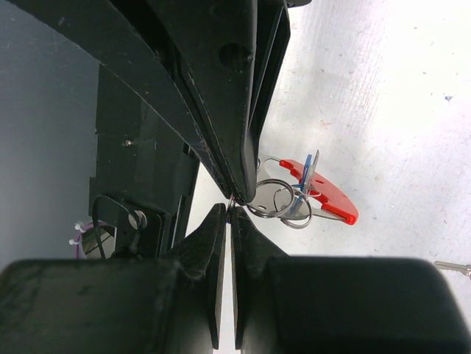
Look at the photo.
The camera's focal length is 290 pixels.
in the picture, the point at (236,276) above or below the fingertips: below
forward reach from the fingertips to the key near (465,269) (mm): 34
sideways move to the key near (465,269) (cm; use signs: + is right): +24
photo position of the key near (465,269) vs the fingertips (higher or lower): lower
